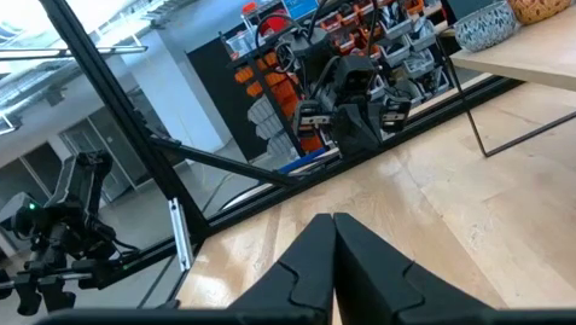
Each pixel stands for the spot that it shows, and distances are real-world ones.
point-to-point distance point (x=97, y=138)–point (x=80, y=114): 36.3 cm.
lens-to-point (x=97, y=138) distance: 507.0 cm.
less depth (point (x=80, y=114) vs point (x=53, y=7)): Point (x=53, y=7).
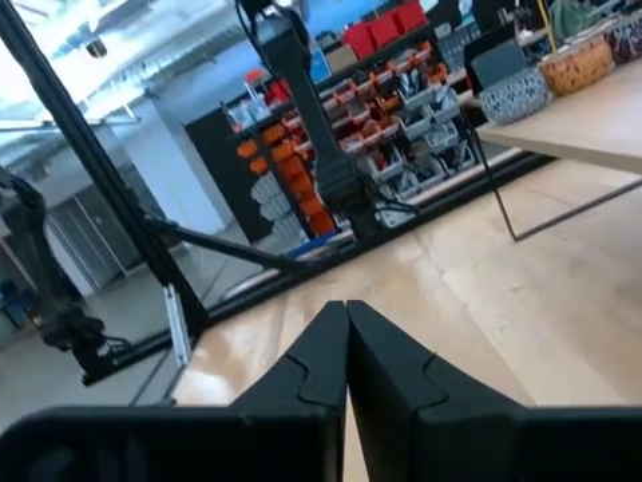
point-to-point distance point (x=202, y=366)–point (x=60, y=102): 48.0 cm.
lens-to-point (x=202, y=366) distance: 66.1 cm.
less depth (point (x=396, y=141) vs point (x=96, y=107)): Point (x=396, y=141).
